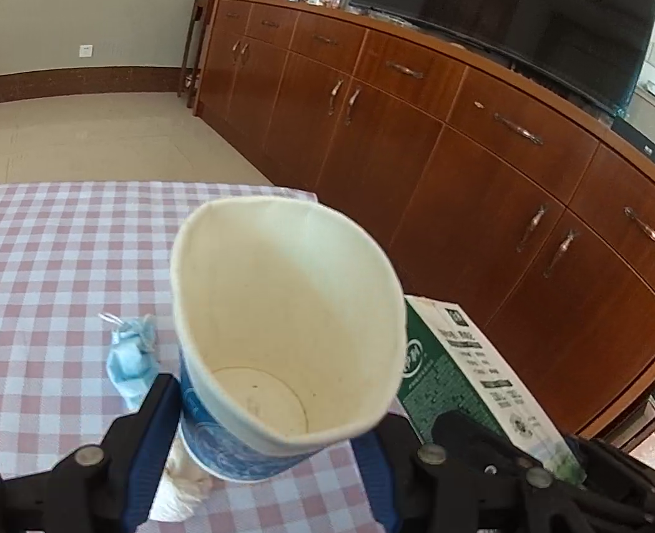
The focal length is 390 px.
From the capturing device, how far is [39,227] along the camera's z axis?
30.3 cm

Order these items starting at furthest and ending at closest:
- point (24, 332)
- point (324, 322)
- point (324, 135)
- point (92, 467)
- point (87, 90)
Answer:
point (87, 90)
point (324, 135)
point (24, 332)
point (324, 322)
point (92, 467)

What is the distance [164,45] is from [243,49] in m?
0.956

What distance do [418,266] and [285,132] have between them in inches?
29.39

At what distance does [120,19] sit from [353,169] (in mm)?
1870

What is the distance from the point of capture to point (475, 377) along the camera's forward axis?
0.497 ft

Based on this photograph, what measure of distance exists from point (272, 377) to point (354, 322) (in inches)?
1.73

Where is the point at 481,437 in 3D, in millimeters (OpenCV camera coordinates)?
(60, 61, 124)

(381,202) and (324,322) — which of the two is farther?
(381,202)

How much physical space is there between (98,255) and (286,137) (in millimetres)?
1223

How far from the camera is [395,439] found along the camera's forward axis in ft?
0.287

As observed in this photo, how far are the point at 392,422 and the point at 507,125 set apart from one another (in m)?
0.895

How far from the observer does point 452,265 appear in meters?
0.984

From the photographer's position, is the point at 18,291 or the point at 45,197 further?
the point at 45,197

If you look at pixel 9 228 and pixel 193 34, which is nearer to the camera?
pixel 9 228

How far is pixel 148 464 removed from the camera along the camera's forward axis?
2.90 inches

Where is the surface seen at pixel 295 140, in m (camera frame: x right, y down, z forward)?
(-0.111, -0.475, 1.383)

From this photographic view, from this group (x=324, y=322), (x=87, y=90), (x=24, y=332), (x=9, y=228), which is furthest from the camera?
(x=87, y=90)

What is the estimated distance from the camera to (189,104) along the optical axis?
6.789ft

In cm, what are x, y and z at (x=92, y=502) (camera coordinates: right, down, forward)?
(-4.5, 4.7, 5.4)

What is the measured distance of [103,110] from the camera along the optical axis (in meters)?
1.772

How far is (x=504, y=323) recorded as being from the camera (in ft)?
2.893

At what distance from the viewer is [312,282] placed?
4.47 inches
